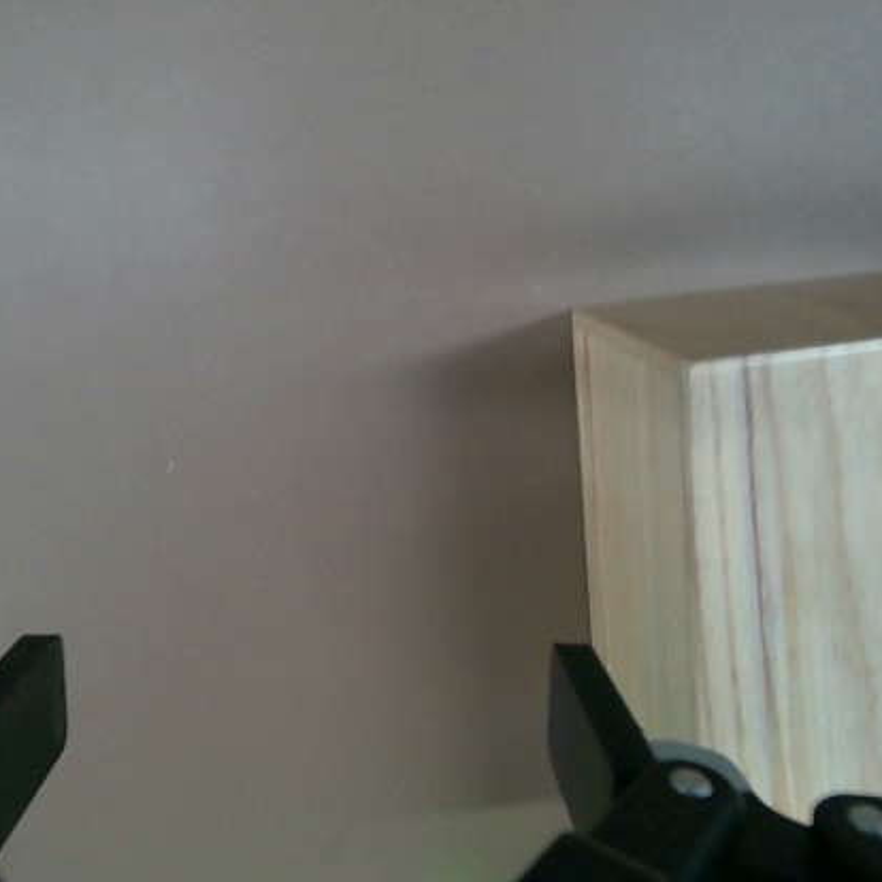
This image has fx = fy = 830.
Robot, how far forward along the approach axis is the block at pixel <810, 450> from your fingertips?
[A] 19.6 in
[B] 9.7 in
B
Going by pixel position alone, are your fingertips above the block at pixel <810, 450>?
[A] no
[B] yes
A
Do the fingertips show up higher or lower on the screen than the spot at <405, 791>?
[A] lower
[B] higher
B
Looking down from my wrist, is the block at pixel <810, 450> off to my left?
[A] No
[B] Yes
A
